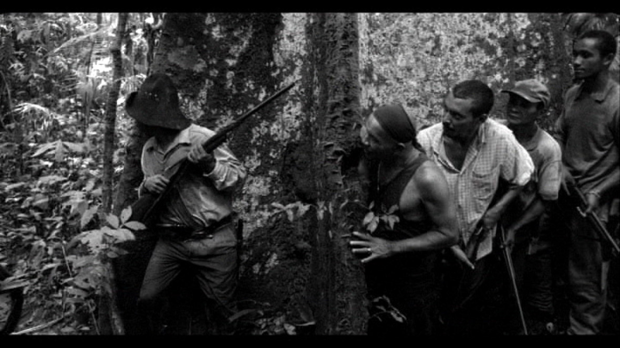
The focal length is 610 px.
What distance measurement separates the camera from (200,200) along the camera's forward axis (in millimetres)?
4832

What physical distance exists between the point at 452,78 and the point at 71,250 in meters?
4.20

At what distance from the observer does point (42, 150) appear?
211 inches

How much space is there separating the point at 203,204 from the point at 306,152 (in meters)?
1.14

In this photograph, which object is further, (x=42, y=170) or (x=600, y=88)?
(x=42, y=170)

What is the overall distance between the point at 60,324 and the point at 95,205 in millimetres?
1269

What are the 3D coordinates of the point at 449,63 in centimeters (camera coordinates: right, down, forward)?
(140, -111, 609)

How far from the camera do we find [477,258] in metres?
4.99

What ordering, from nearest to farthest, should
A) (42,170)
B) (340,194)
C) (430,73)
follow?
(340,194) < (430,73) < (42,170)

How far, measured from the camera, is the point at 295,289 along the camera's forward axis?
545cm

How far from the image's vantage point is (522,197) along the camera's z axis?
204 inches

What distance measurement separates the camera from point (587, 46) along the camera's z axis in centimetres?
499

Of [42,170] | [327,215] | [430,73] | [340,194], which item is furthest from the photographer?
[42,170]

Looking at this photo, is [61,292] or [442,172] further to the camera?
[61,292]

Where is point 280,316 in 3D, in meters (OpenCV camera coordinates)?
(-0.26, 1.28, 5.46)

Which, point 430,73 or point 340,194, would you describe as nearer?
point 340,194

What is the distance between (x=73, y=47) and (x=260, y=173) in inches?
179

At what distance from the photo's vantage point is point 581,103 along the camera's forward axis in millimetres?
5223

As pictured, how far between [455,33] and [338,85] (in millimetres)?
2403

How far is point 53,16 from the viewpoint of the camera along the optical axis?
8.68 metres

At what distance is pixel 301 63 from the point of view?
5.51 meters

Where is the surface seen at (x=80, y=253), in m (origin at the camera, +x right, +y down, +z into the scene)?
(-2.26, 0.78, 6.00)

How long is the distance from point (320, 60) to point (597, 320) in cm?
328
